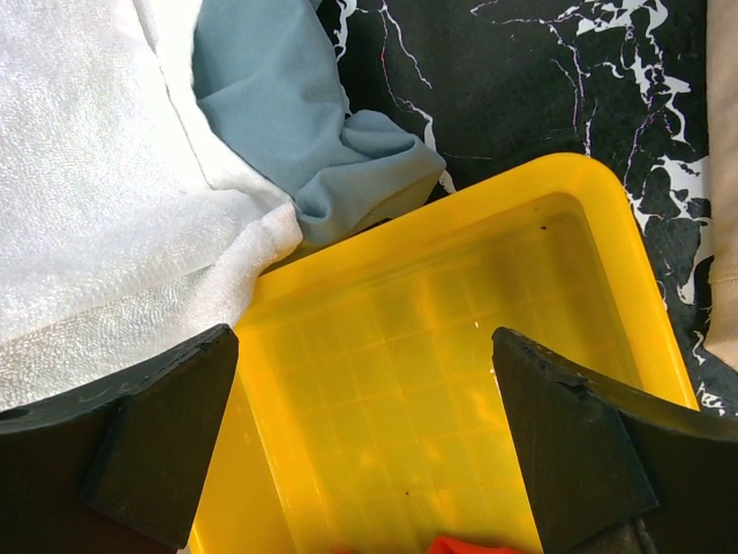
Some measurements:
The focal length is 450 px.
The additional distance from the camera to the grey-green garment located at (x=288, y=104), beyond the bin located at (x=519, y=185), is 51 mm.
Given the surface at (x=165, y=463) and the surface at (x=555, y=229), the farther one from the lens is the surface at (x=555, y=229).
From the viewpoint of this photo, the white towel-like cloth located at (x=104, y=196) is 213 mm away.
The depth at the surface at (x=625, y=428) is 75 mm.
Measured in 3D, the distance from the grey-green garment located at (x=288, y=104) to the bin located at (x=519, y=185) is 108 mm.
The camera is separated from the surface at (x=156, y=50) by 245 mm.
